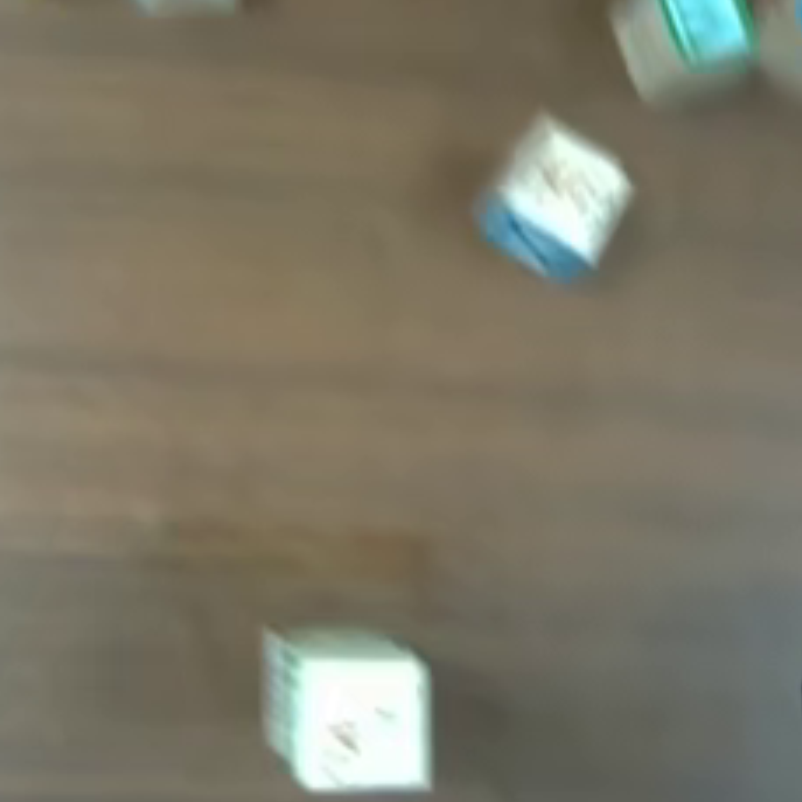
Query: Check whether the width of the blue-marked cube at <551, 208> is under 8 centimetres. Reply YES or NO.
Result: YES
